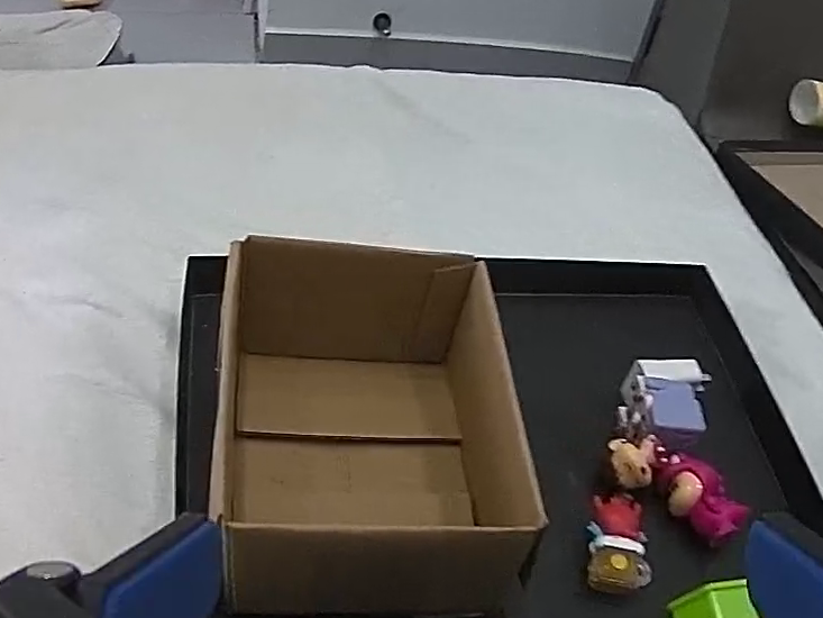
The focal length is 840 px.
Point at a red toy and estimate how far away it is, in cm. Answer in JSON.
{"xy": [692, 488], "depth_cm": 50.5}
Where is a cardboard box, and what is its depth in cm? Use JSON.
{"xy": [373, 463], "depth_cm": 49.0}
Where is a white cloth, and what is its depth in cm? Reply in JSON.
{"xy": [67, 37], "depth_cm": 163.7}
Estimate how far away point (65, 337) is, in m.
0.515
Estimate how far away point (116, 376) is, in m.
0.502
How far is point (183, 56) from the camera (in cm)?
170.8
